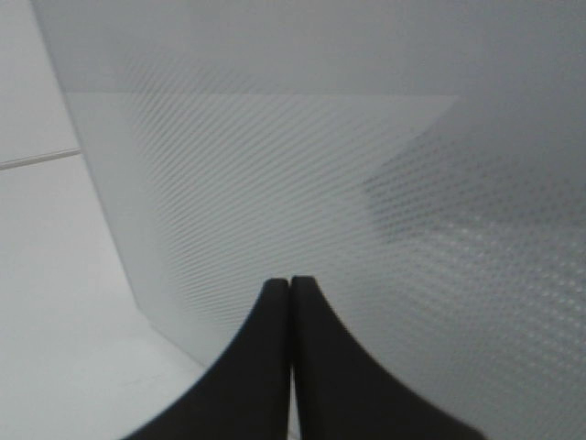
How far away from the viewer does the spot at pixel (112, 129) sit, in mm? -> 193 mm
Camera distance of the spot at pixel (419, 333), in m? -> 0.139 m
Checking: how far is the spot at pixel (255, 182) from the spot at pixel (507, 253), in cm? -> 8.0 cm
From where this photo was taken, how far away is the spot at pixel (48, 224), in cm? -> 39.3 cm
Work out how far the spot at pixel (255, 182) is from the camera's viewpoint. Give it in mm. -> 154 mm
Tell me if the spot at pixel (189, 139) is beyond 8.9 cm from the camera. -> Yes
